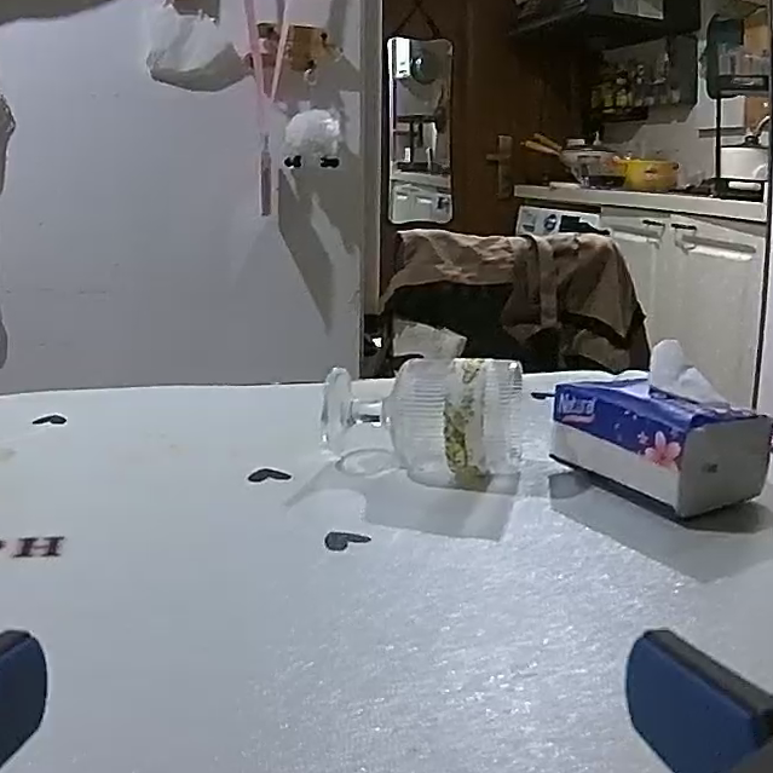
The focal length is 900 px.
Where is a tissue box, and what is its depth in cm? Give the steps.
Pixel: (690, 456)
Edges: (644, 493), (672, 396)
Size in the image = sqrt((672 - 644)**2 + (493 - 396)**2) = 101 px
Actual size ~ 5.9 cm
Depth = focal length * actual size / size in the image = 900 * 5.9 / 101 = 52.6 cm
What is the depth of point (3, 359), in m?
1.362
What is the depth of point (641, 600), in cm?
40.6
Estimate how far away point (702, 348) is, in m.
2.285
